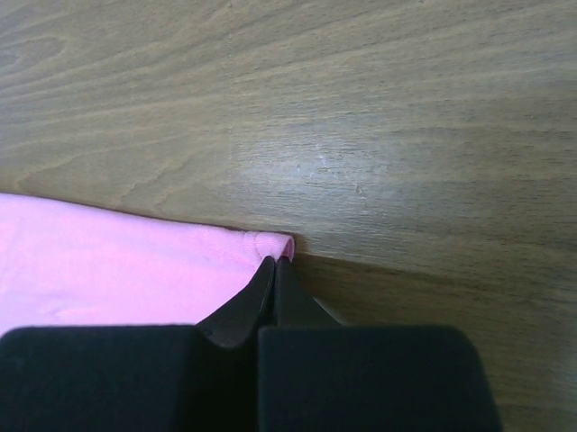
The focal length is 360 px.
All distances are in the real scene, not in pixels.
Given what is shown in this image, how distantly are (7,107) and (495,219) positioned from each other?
35.0 cm

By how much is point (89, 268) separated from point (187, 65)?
155 millimetres

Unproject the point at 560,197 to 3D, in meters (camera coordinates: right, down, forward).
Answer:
(0.078, -0.006, 0.102)

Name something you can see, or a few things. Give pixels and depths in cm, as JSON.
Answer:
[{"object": "hem", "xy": [135, 261], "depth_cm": 21.5}]

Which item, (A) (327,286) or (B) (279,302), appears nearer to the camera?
(B) (279,302)

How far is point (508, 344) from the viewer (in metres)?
0.112

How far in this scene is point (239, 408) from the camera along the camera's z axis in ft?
0.196

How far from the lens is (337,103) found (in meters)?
0.135

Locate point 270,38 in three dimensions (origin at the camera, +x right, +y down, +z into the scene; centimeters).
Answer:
(-0.8, -7.5, 14.7)

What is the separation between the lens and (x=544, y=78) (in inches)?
3.97

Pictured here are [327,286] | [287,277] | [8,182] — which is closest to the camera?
[287,277]

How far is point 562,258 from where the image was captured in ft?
0.337

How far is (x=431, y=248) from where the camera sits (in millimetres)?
122

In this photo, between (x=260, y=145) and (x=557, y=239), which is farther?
(x=260, y=145)

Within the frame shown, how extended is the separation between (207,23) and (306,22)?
54 mm

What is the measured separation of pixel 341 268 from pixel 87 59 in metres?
0.203

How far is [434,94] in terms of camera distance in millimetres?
117

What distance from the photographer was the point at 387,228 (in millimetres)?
130
